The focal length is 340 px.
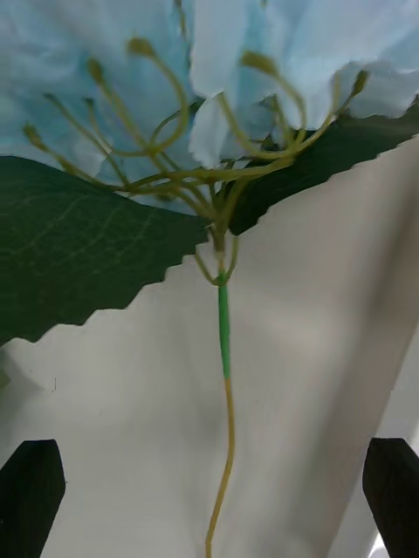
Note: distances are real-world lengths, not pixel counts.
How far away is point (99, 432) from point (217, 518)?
0.265 feet

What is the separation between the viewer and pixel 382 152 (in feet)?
0.54

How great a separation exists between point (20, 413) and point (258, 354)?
0.466 feet

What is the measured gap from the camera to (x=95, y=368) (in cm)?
19.1

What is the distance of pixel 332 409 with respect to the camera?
0.582 feet

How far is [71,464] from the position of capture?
19.5cm

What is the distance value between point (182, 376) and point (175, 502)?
72mm

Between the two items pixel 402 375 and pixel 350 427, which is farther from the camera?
pixel 350 427

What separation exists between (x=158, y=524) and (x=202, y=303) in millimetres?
128

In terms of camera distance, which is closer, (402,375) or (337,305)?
(402,375)

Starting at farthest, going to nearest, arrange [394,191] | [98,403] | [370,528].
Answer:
[98,403]
[394,191]
[370,528]

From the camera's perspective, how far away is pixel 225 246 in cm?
18.1

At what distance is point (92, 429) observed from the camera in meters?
0.19

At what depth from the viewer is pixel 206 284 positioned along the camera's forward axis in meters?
0.18

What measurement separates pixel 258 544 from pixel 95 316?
0.15 metres

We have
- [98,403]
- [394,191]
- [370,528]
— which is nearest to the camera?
[370,528]

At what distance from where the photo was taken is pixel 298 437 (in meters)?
0.18

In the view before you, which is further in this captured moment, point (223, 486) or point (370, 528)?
point (223, 486)

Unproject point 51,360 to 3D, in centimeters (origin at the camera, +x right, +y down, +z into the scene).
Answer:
(-8.8, 4.6, 19.4)

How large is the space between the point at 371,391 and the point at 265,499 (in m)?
0.08

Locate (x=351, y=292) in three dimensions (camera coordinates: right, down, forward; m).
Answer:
(0.074, 0.006, 0.174)

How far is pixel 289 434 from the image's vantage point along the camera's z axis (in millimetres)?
181

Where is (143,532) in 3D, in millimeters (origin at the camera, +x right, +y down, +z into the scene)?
(-35, 143, 192)
